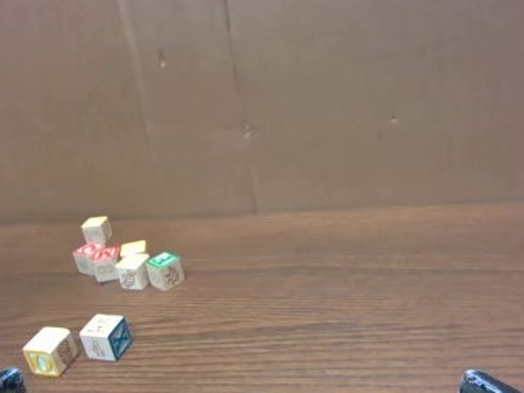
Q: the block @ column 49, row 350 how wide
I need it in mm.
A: About 48mm, judging by the image.
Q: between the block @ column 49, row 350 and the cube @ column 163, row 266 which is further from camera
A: I'd go with the cube.
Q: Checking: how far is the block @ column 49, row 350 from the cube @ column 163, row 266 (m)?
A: Estimated: 0.147m.
